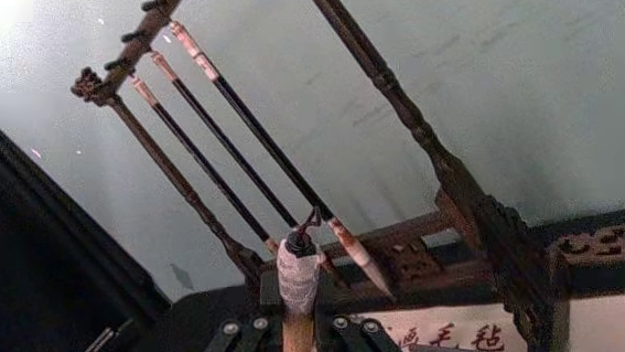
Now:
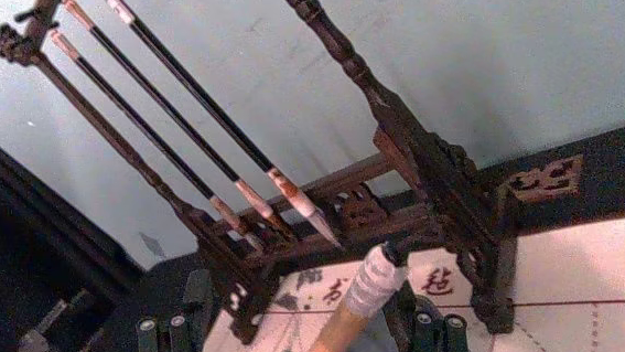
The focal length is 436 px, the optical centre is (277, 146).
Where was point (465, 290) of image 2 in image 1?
[518, 349]
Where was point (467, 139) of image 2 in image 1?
[514, 199]
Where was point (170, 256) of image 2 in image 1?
[198, 289]
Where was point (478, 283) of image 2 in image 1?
[535, 344]
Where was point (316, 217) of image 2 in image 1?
[371, 267]
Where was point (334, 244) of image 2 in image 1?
[385, 293]
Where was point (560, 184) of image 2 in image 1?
[612, 251]
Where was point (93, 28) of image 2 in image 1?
[176, 80]
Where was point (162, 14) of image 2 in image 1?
[224, 64]
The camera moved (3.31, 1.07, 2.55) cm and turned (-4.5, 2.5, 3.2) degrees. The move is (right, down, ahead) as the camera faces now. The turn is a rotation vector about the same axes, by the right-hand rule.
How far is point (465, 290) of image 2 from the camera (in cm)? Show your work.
In image 1: (518, 349)
Lens distortion: small
Corrected for the turn = (518, 349) rotated by (4.5, -2.5, -3.2) degrees = (496, 292)
Shift in x = 496 − 465 = 31 px
Pixels from centre = 496 − 277 = 219 px
Depth = (focal length × move right − pixels from centre × move ahead) / shift = (436 × 3.31 − 219 × 2.55) / 31 = (1443.16 − 558.45) / 31 = 884.71 / 31 = 28.5 cm
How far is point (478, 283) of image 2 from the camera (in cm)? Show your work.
In image 1: (535, 344)
Lens distortion: small
Corrected for the turn = (535, 344) rotated by (4.5, -2.5, -3.2) degrees = (512, 287)
Shift in x = 512 − 478 = 34 px
Pixels from centre = 512 − 277 = 235 px
Depth = (focal length × move right − pixels from centre × move ahead) / shift = (436 × 3.31 − 235 × 2.55) / 34 = (1443.16 − 599.25) / 34 = 843.91 / 34 = 24.8 cm
